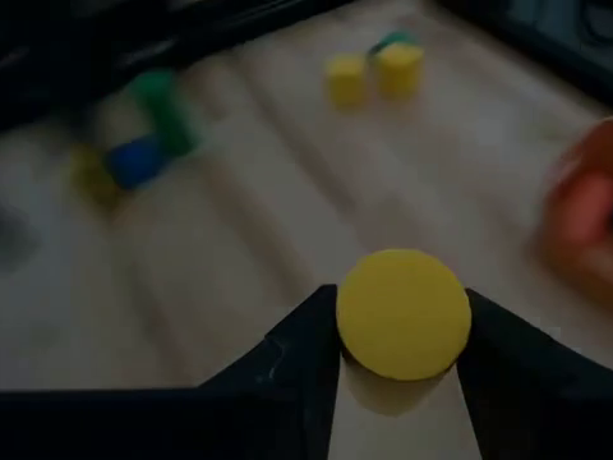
**Question:** After turning this image a quarter turn clockwise, is the yellow cube located at x=400, y=56 above or below the green block located at x=153, y=88?
**Answer:** below

**Question:** From the camera's view, can you rule out the green block located at x=153, y=88 being to the right of the yellow cube located at x=400, y=56?
**Answer:** yes

